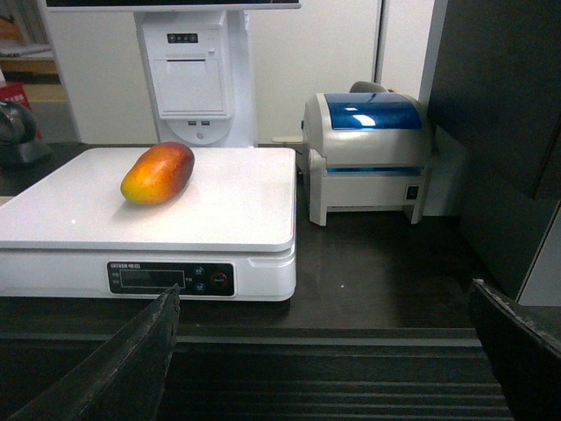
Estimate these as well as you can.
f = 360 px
- end effector to the scale axial: 21.9 cm
- fingertip distance (the blue-topped label printer): 41.2 cm
- the mango horizontal offset from tool tip: left by 15.4 cm
- the scale offset from gripper (L/R): left by 18.0 cm
- TCP approach offset of the mango: 28.7 cm
